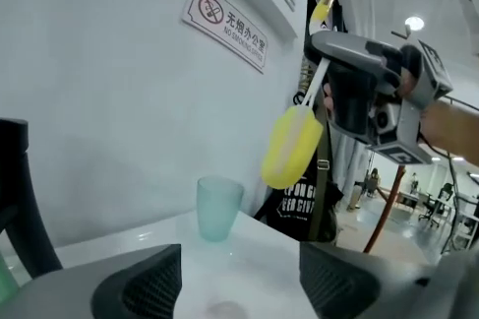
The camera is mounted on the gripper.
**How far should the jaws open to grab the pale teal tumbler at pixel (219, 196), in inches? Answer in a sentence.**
It measures about 2.5 in.

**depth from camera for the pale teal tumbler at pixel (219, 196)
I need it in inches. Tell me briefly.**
Around 8.2 in.

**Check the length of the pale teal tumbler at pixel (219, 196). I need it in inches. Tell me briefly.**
Around 4.4 in, longest side.

